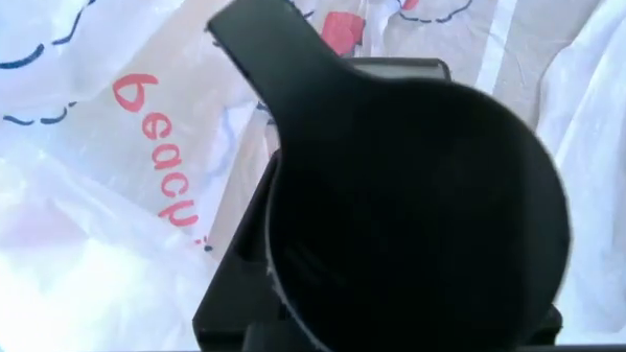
In the real scene, the spot at [190, 5] and the spot at [231, 179] are separated by 7 centimetres, point to point.
Judging by eye, the spot at [134, 186] is 13 centimetres from the camera.
The estimated depth of the spot at [231, 179] from the camera is 15 centimetres.
The estimated depth of the spot at [111, 225] from the camera is 11 centimetres.
From where the picture was taken, the spot at [171, 185] is about 13 centimetres away.
The spot at [190, 5] is at a depth of 12 centimetres.
From the viewpoint of this photo, the spot at [604, 294] is 11 centimetres away.
